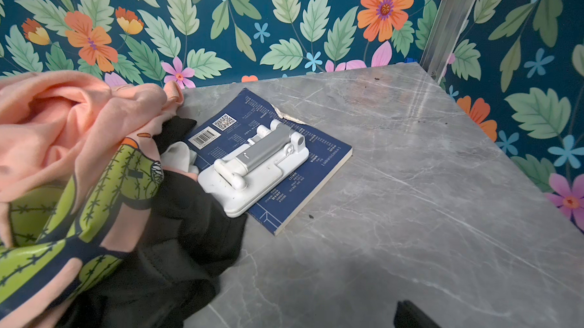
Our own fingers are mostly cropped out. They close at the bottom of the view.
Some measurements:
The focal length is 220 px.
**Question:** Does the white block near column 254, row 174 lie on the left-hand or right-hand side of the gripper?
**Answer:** left

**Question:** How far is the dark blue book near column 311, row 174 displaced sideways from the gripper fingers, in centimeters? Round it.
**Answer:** right 3 centimeters

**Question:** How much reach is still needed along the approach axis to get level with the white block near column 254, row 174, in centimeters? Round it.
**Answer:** ~13 centimeters

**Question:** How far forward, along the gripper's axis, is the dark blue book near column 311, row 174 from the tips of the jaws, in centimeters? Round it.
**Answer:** ~15 centimeters

